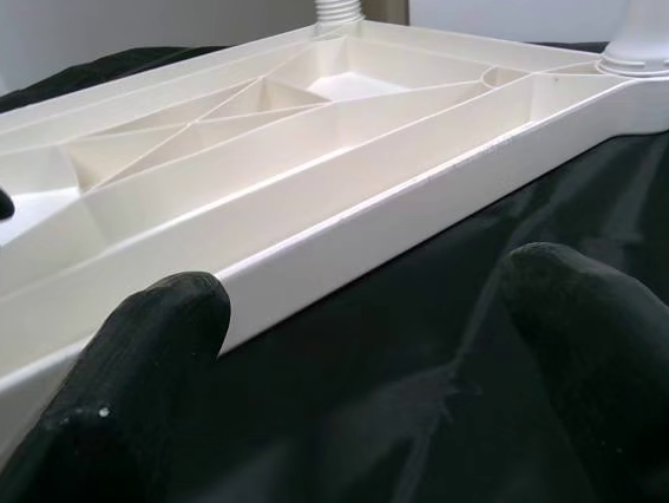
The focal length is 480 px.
Which is closer to the camera if you compare the spot at pixel (136, 358) and the spot at pixel (322, 87)? Answer in a sentence. Answer: Pretty sure it's the spot at pixel (136, 358).
The spot at pixel (133, 435) to the spot at pixel (414, 458), how far? Answer in a sentence. Answer: I get 10.1 cm.
How far away from the viewer does the spot at pixel (384, 215) sit? Tell me briefly. Answer: 18.5 cm or so.
quick check: the spot at pixel (590, 314) or the spot at pixel (457, 409) closer to cam? Tell me briefly. Answer: Looks like the spot at pixel (590, 314).
is the spot at pixel (414, 458) behind the spot at pixel (133, 435) depth-wise
Return a boolean. Answer: True
Work out how far the spot at pixel (590, 314) is from the spot at pixel (457, 409). Answer in a sentence. Answer: That's roughly 8.7 cm.
How far do you reckon the spot at pixel (136, 358) is from the spot at pixel (322, 87)? Tell me briefly. Answer: approx 40.1 cm
